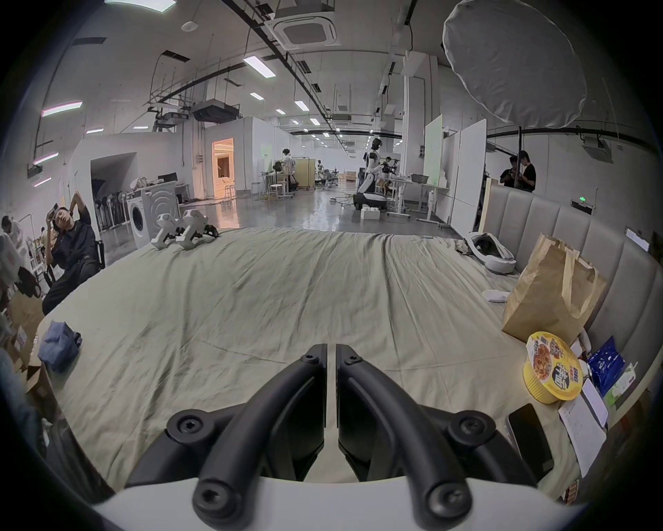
(1) Check which of the surface at (466, 308) and the surface at (283, 177) is farther from the camera.
Solution: the surface at (283, 177)
(2) The surface at (204, 300) or the surface at (406, 130): which one is farther away from the camera?
Solution: the surface at (406, 130)
(3) Give the depth of the surface at (281, 204) relative to the camera.
Solution: 15.5 feet
(4) What distance is the surface at (329, 247) from the camera at?
Solution: 2.6 feet
(5) If I drew a straight line from the surface at (283, 177) to the surface at (329, 247), how long would it be?
Solution: 19.2 feet
(6) Give an estimate of the distance between the surface at (406, 130) and the surface at (466, 308).
Solution: 19.6 feet
